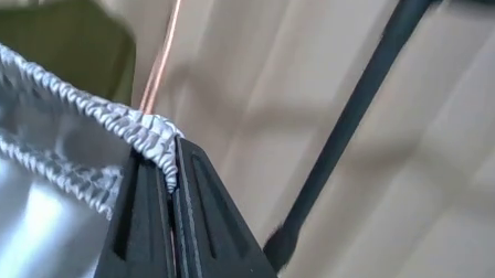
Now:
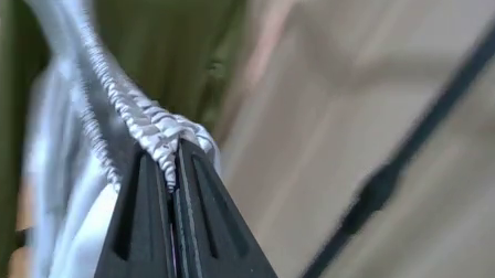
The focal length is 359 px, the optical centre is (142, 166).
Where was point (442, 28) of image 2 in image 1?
[313, 77]
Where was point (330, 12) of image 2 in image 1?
[217, 62]
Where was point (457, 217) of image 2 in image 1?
[347, 243]
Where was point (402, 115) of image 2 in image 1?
[291, 155]
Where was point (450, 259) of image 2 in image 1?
out of view
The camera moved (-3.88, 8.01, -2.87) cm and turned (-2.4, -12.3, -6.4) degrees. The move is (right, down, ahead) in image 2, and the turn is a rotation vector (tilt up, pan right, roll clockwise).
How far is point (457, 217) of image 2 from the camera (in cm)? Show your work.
In image 1: (347, 243)
Lens distortion: small
With the camera's turn undone = (347, 243) rotated by (2.4, 12.3, 6.4) degrees = (451, 269)
Shift in y = 269 - 217 = 52 px
Pixels from centre = 269 - 166 = 103 px
Depth = (focal length * move down - pixels from centre * move ahead) / shift = (359 * 8.01 - 103 * (-2.87)) / 52 = (2875.59 - (-295.61)) / 52 = 3171.2 / 52 = 61.0 cm
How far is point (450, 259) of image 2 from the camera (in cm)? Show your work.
In image 1: out of view, so can't triangulate
Depth by eye ≈ 63.2 cm
